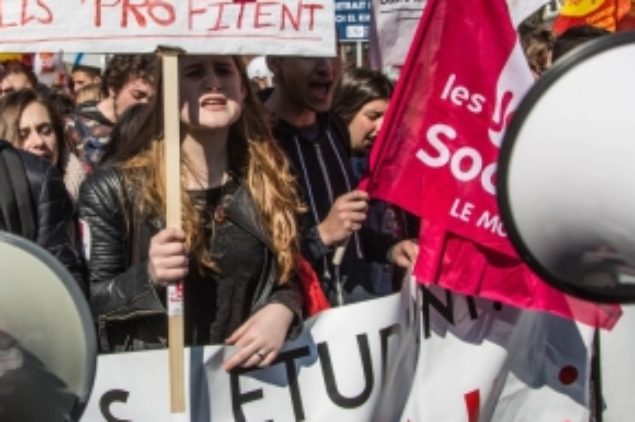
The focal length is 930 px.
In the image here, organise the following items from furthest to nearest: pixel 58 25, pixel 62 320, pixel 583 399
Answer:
pixel 583 399
pixel 58 25
pixel 62 320

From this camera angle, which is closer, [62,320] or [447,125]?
[62,320]

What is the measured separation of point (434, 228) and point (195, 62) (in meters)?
0.90

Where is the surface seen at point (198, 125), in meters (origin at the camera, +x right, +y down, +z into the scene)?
(-0.37, -0.27, 2.88)

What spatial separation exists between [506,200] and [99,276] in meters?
1.64

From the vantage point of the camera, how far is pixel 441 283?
9.25ft

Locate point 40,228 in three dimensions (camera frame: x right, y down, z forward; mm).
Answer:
(-765, 51, 2505)

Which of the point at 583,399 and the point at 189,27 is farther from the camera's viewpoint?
the point at 583,399

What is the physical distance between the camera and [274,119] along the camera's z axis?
3729mm

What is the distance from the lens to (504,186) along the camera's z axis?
1367mm

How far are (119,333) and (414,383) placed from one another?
0.88 metres

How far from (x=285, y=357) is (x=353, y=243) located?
3.70ft

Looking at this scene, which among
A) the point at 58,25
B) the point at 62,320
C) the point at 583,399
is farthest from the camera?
the point at 583,399

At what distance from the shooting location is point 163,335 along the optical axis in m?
2.71

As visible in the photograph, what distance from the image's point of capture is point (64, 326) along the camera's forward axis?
1.15 meters

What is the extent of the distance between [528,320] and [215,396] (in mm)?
1122

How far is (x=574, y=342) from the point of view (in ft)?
10.4

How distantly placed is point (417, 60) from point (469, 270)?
640 millimetres

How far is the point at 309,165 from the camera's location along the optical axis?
361cm

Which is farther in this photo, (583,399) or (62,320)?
(583,399)

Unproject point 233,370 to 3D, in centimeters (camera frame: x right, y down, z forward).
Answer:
(-23, 42, 249)

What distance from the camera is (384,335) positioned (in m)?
2.71

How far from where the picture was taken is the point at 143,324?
2.69 m
